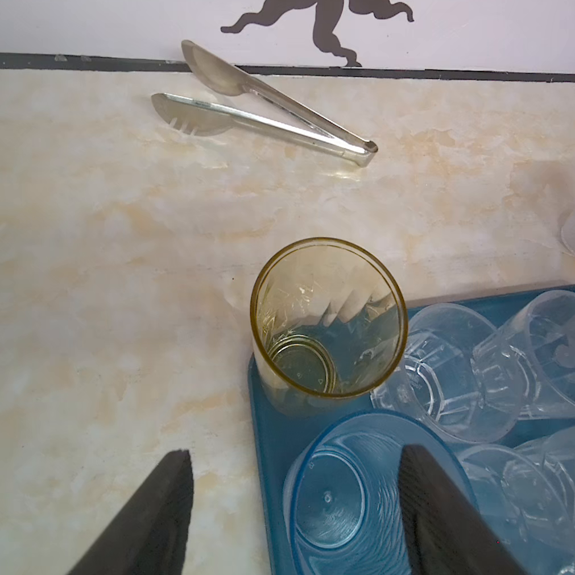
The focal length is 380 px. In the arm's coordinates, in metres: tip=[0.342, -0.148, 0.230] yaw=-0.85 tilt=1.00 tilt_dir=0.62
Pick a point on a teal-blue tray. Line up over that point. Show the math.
Teal-blue tray: at (261, 442)
Where the gripper would land: (246, 486)
Gap right in the image ≈ 0.010 m
Gap up in the image ≈ 0.028 m
Image right, in the arm's axes = (cos(yaw), sin(yaw)) = (cos(-0.85), sin(-0.85)) = (0.660, -0.751)
Image up, in the arm's axes = (-sin(yaw), cos(yaw)) = (0.751, 0.660)
Move = gap right * image right + gap up * image up = 0.010 * (0.660, -0.751) + 0.028 * (0.751, 0.660) = (0.028, 0.011) m
Target = tip + move = (0.342, -0.148) + (0.028, 0.011) = (0.370, -0.137) m
Length of the move = sqrt(0.028^2 + 0.011^2) = 0.030 m
Lined up already (within 0.02 m)? 0.030 >= 0.02, so no
